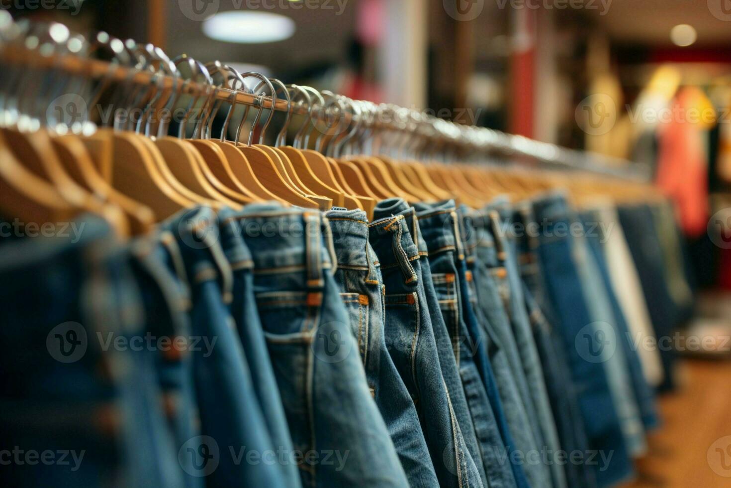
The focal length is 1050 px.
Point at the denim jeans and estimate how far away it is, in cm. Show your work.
Location: (609, 345)
Edges: (574, 218), (639, 455)
Size in pixels = √((639 − 574)² + (455 − 218)²) = 246 px
Real size ≈ 50.2 cm
Depth = focal length × real size / size in pixels = 1050 × 50.2 / 246 = 214.3 cm
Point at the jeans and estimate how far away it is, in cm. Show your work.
Location: (623, 329)
Edges: (586, 212), (652, 426)
Size in pixels = √((652 − 586)² + (426 − 212)²) = 224 px
Real size ≈ 49.7 cm
Depth = focal length × real size / size in pixels = 1050 × 49.7 / 224 = 233.0 cm
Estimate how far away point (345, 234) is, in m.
1.30
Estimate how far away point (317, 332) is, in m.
1.20
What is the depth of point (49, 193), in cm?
108.3
